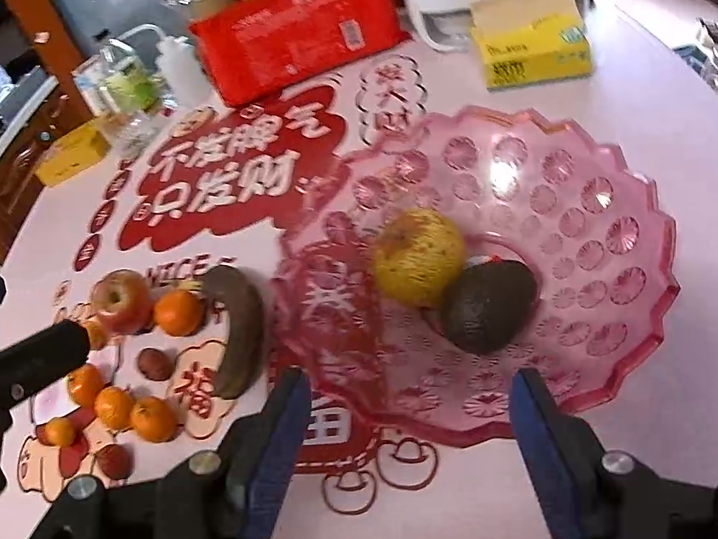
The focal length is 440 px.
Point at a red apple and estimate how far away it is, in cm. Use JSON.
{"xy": [121, 300], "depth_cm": 34.9}
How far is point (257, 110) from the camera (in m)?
0.575
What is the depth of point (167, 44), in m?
0.564
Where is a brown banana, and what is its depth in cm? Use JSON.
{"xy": [240, 328], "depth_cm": 32.5}
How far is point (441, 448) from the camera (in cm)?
26.9
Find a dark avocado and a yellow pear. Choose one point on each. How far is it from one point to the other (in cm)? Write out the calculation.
Dark avocado: at (487, 305), depth ~ 26.8 cm
Yellow pear: at (419, 256), depth ~ 29.0 cm
Difference in the image plane ~ 5.1 cm
Depth difference = 29.0 - 26.8 = 2.2 cm
Distance = sqrt(difference in the image plane**2 + depth difference**2) = sqrt(5.1**2 + 2.2**2) = 5.6 cm
